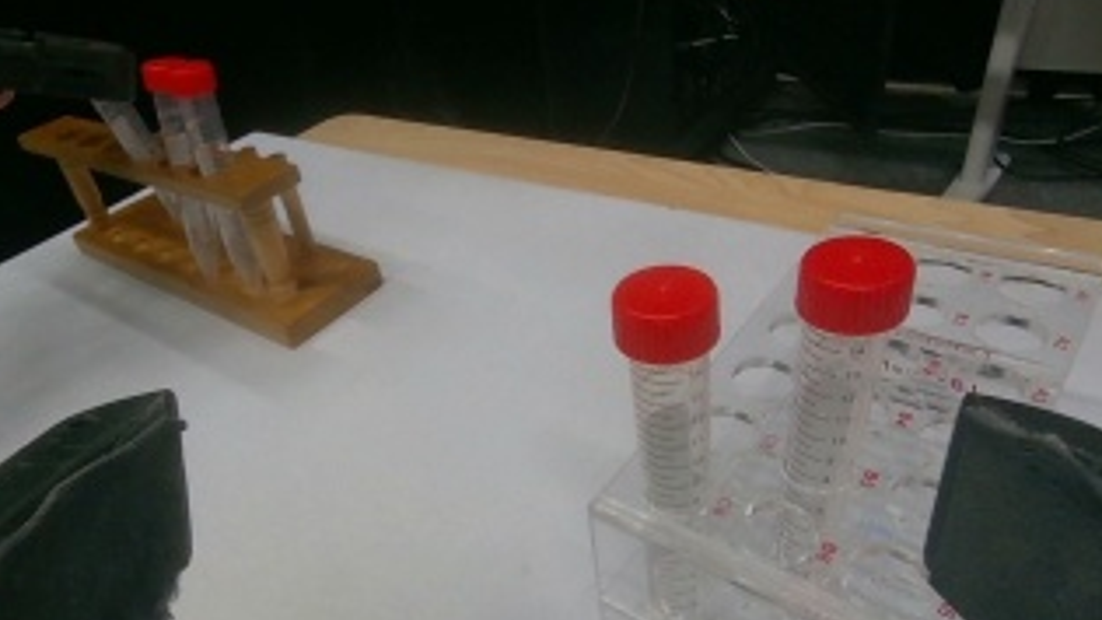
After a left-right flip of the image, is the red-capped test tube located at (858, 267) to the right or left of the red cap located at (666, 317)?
Left.

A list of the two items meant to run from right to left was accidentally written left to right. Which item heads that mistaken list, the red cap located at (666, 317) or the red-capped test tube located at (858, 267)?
The red cap.

